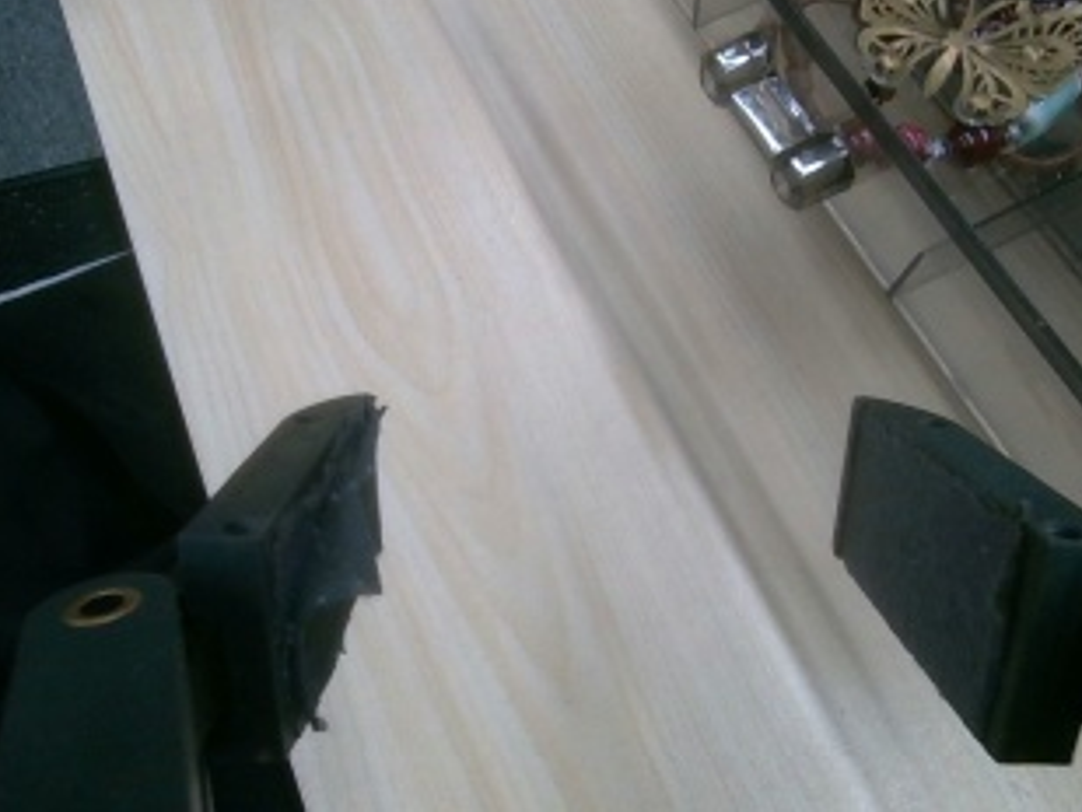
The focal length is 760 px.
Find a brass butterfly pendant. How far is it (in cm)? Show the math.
Position in the image: (996, 50)
Opposite edges: (864, 19), (1070, 75)
Size in pixels = √((1070 - 864)² + (75 - 19)²) = 213 px
True size ≈ 3.7 cm
Distance from the camera = focal length × true size / size in pixels = 760 × 3.7 / 213 = 13.2 cm
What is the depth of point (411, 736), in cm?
16.8
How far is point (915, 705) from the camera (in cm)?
17.1
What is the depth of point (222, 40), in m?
0.24
